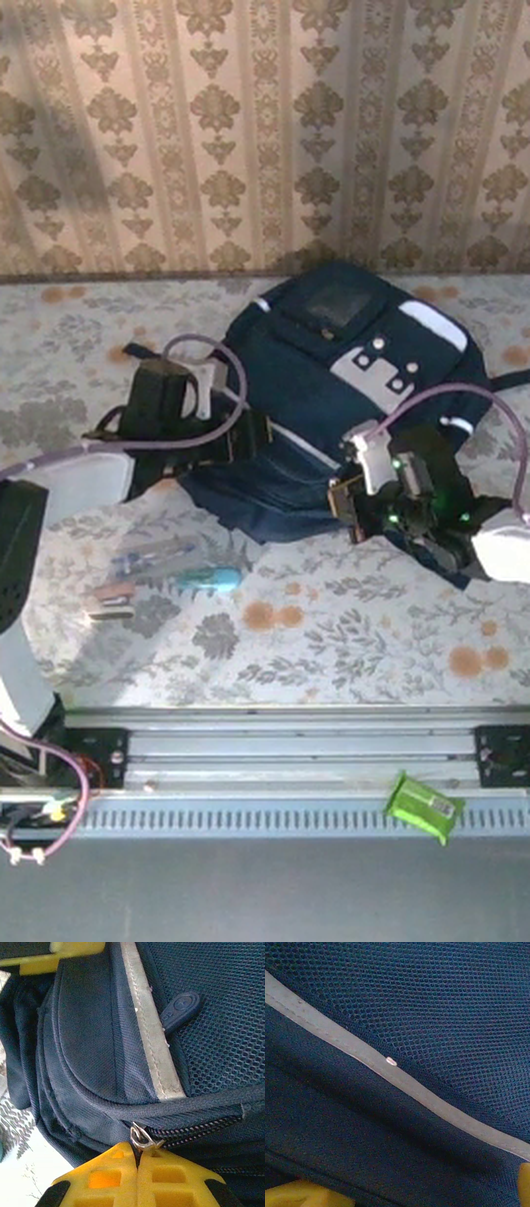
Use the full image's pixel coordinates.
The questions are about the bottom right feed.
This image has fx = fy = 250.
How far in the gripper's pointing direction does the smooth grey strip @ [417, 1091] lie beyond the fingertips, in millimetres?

Estimated 13 millimetres.

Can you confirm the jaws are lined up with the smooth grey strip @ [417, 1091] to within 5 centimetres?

Yes

